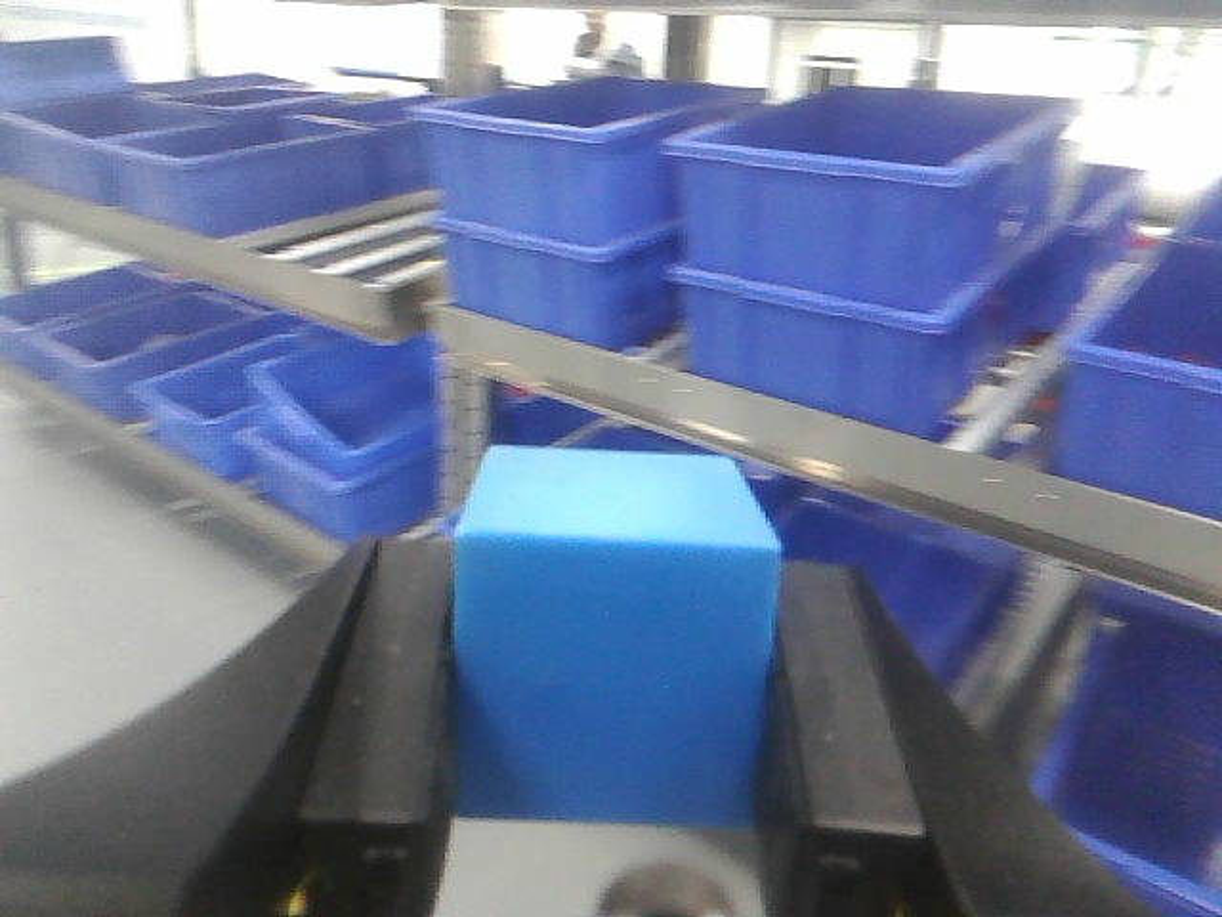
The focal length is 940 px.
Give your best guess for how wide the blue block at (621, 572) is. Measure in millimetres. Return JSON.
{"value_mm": 34}
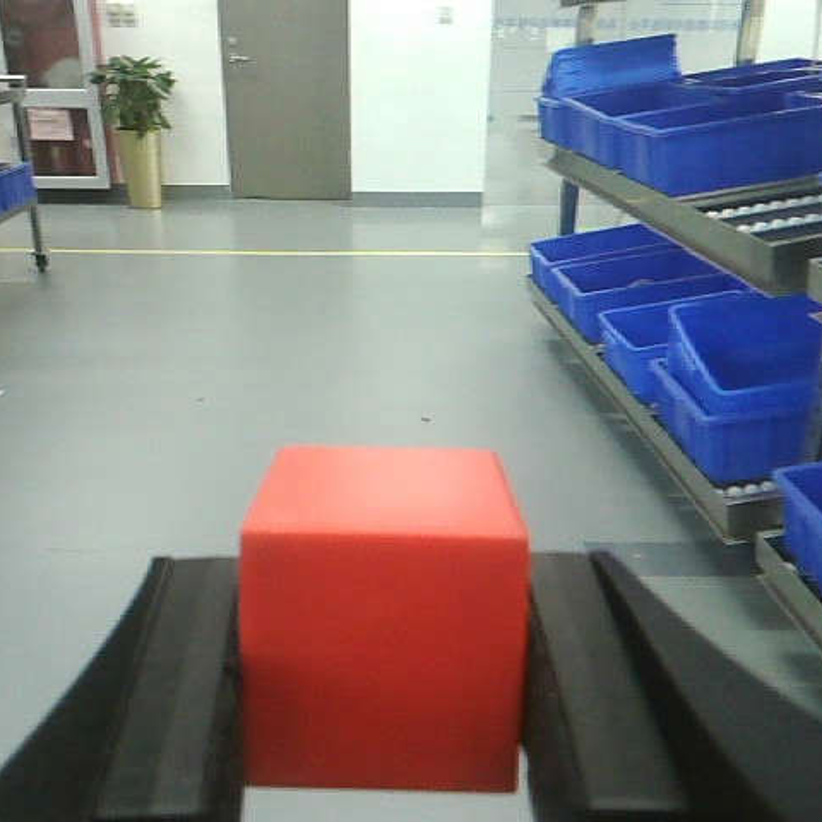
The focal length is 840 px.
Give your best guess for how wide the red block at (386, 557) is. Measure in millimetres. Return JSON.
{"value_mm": 33}
